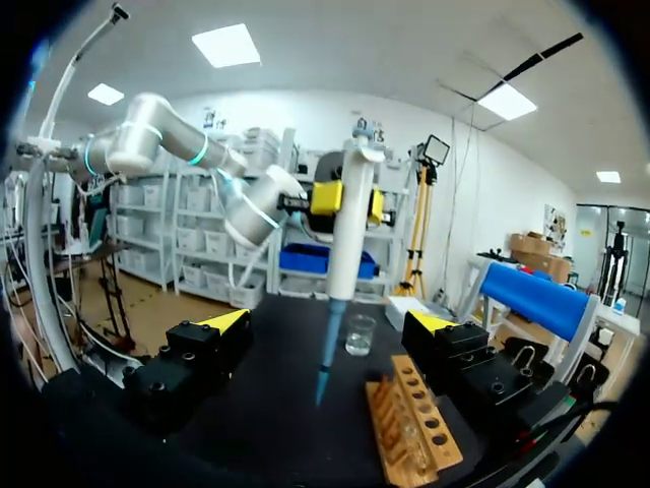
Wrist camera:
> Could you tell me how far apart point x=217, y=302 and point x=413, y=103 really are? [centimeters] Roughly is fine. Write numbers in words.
three hundred thirty-three centimetres
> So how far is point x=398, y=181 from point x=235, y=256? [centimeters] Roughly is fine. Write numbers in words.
one hundred seventy-one centimetres
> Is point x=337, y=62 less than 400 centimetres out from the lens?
yes
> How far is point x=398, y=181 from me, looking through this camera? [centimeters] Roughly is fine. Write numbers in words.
one hundred eighty-four centimetres
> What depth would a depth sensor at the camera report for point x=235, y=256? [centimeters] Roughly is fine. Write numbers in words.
one hundred ninety-five centimetres
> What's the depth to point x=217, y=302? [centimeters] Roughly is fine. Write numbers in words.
two hundred one centimetres
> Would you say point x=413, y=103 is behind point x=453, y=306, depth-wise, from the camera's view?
no
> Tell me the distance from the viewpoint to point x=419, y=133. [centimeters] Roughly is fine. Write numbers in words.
two hundred thirty-one centimetres
